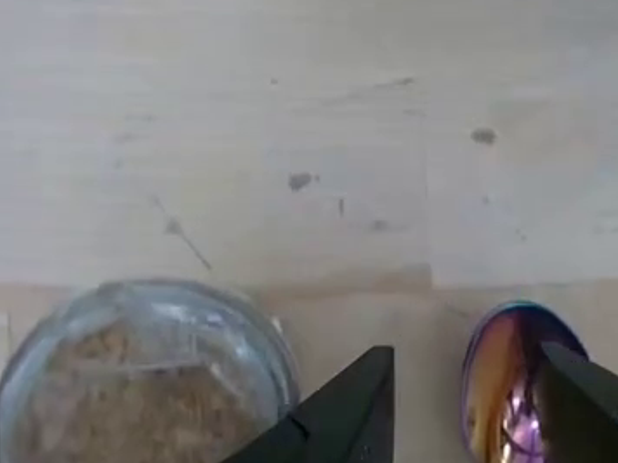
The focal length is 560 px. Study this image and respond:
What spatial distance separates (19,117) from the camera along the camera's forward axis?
13.0cm

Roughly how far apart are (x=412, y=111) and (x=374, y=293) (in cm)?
4.4

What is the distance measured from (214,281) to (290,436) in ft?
0.21

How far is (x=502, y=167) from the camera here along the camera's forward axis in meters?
0.13

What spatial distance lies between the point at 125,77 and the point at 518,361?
0.10 meters

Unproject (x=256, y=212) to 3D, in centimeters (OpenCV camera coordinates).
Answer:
(-1.1, -0.4, 13.0)

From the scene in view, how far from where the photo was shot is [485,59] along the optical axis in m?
0.14

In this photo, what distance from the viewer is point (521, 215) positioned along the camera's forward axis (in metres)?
0.13

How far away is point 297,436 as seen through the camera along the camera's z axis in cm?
6.9

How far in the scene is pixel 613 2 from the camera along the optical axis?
0.14 m

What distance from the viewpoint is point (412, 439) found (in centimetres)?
12.6

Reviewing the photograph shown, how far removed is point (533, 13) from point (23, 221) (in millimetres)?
127

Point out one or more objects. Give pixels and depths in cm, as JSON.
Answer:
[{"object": "blue-handled spoon", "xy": [504, 401], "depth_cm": 10.9}]

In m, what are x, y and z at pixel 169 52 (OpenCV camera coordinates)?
(-0.030, -0.039, 0.133)

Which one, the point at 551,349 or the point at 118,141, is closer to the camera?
the point at 551,349

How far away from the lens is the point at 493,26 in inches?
5.40

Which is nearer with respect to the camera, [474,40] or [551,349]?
[551,349]
